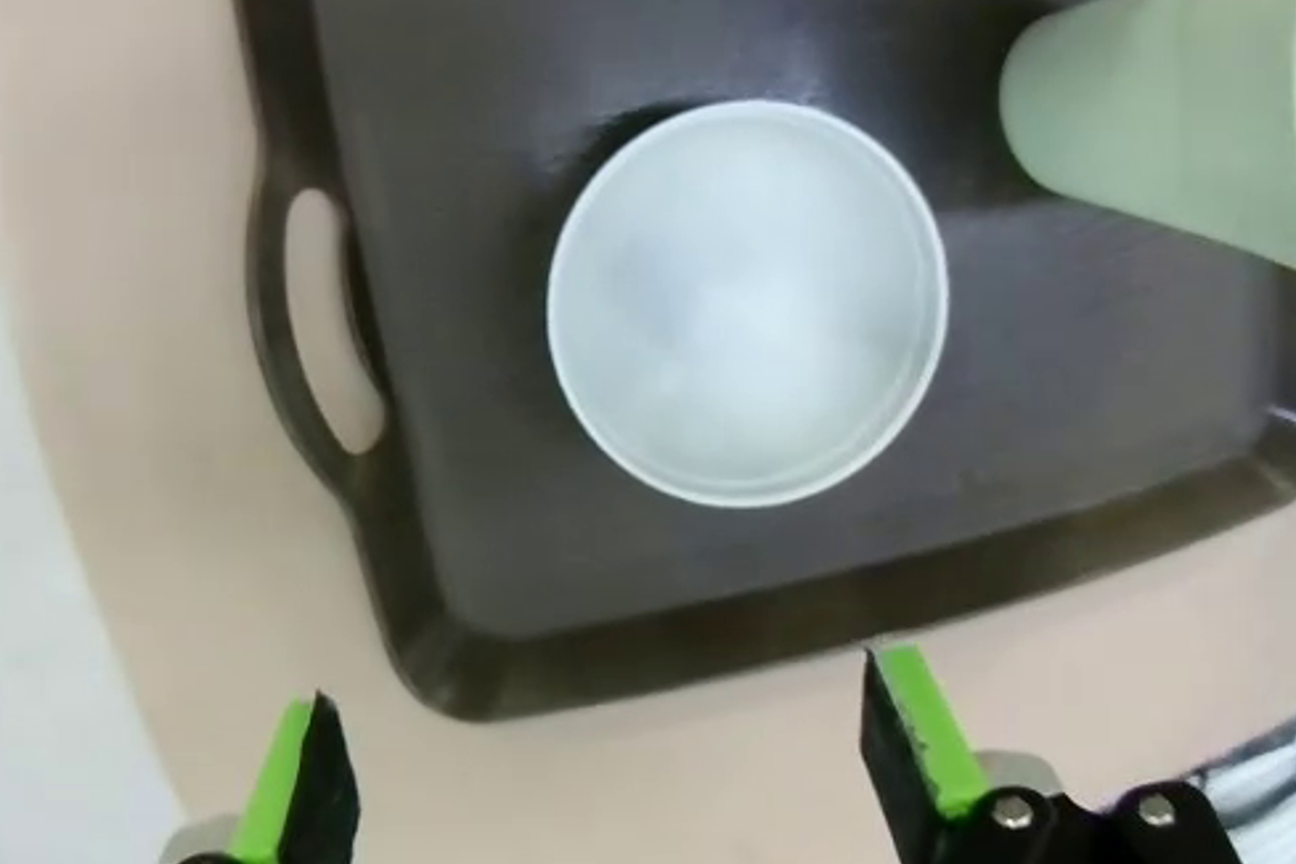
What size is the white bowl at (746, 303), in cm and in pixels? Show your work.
Actual span ≈ 12.8 cm
Edges: (747, 102), (747, 507)
Span in pixels = 507 − 102 = 405 px
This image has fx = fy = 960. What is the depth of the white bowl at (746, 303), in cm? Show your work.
Depth = focal length × actual span ÷ span in pixels = 960 × 12.8 ÷ 405 = 30.3 cm
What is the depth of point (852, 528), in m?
0.343
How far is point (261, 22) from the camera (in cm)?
27.5
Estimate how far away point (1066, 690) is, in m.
0.381
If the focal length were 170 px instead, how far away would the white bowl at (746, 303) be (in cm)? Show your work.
Depth = focal length × actual span ÷ span in pixels = 170 × 12.8 ÷ 405 = 5.4 cm
